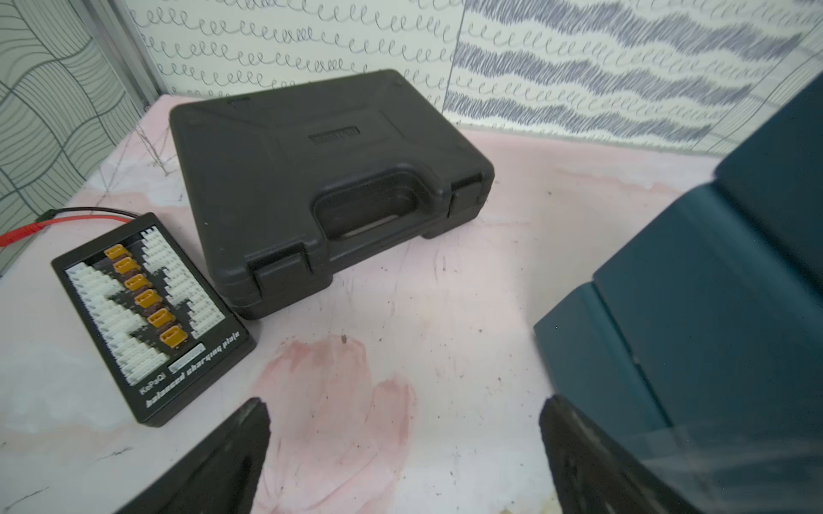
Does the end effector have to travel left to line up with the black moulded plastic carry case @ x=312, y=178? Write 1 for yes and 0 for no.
1
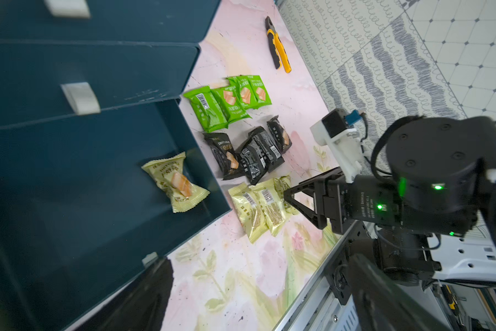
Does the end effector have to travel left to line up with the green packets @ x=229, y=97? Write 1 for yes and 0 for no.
1
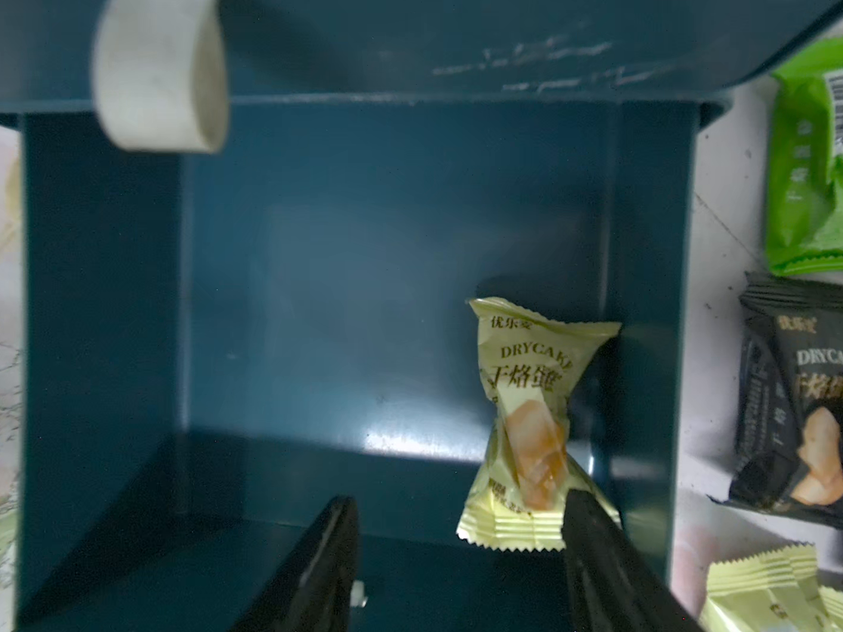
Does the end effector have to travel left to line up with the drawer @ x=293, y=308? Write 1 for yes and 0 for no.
1
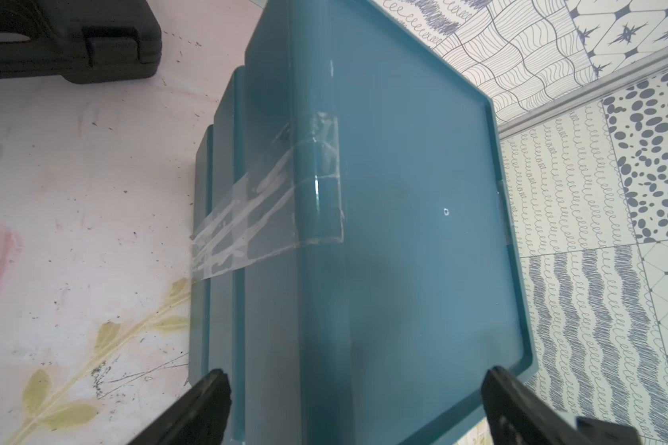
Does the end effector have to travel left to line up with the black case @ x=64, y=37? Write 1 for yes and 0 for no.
1
